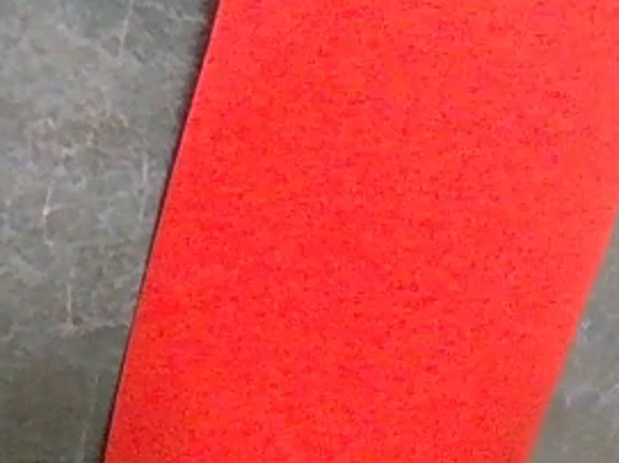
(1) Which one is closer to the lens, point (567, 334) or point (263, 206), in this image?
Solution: point (263, 206)
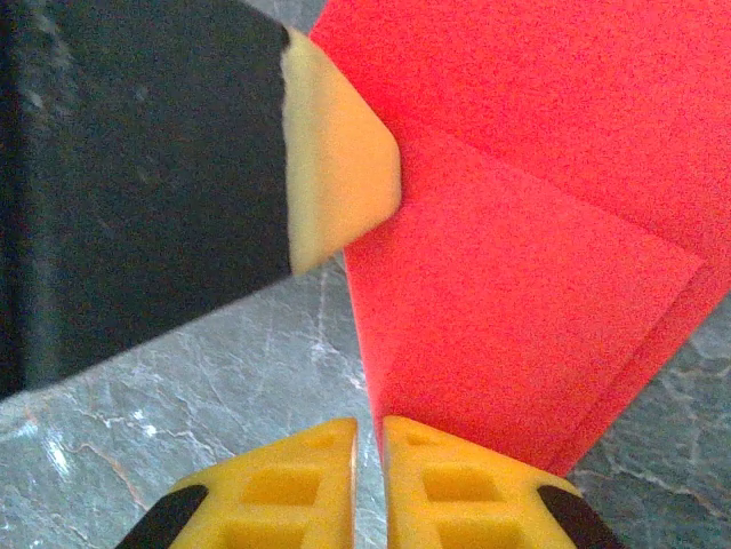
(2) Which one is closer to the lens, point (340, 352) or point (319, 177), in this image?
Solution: point (319, 177)
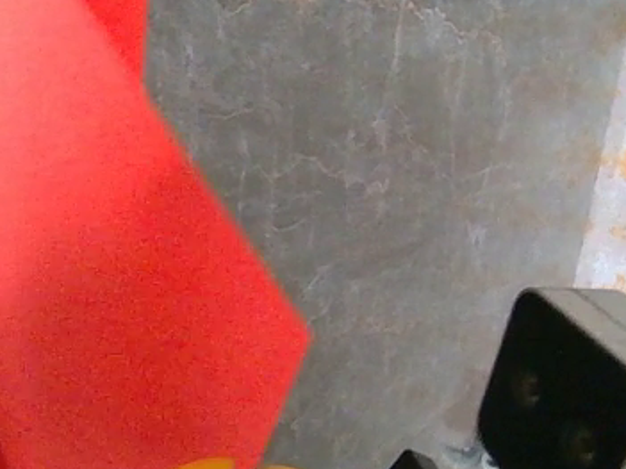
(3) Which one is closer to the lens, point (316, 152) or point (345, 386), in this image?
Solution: point (316, 152)
